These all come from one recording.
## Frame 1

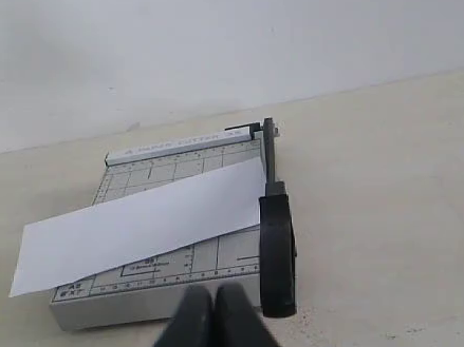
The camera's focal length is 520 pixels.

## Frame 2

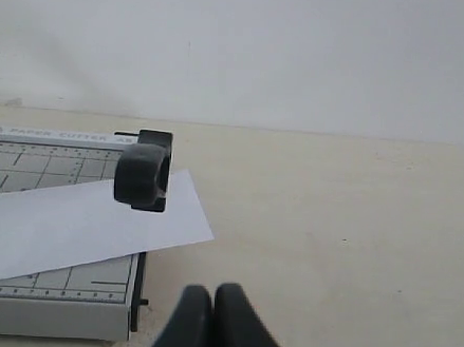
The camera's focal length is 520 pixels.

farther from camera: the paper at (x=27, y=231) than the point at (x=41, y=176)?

No

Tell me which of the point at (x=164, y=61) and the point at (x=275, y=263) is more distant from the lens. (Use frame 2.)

The point at (x=164, y=61)

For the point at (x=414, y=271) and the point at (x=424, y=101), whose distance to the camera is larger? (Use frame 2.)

The point at (x=424, y=101)

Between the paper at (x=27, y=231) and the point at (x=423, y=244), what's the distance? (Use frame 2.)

13.5 inches

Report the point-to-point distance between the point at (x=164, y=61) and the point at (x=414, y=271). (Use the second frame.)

13.9 inches

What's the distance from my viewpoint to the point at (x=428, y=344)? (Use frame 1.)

13.4 inches

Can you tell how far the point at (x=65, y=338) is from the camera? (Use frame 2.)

13.7 inches

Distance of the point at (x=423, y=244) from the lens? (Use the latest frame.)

19.2 inches

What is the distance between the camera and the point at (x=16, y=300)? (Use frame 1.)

18.3 inches

